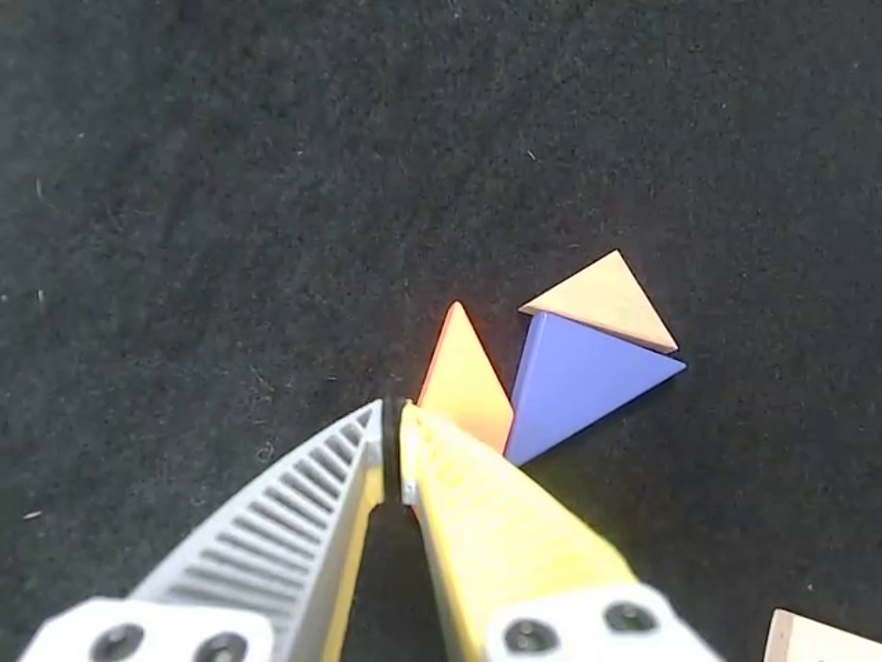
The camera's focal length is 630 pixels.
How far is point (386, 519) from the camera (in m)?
0.16
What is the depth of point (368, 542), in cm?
16.1
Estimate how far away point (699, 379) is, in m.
0.19
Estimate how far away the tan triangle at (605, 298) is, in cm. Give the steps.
Real size ≈ 2.3 cm
Edges: (597, 327), (618, 253)
Size in the image = √((618 − 597)² + (327 − 253)²) = 77 px
Distance = focal length × real size / size in the image = 630 × 2.3 / 77 = 18.8 cm
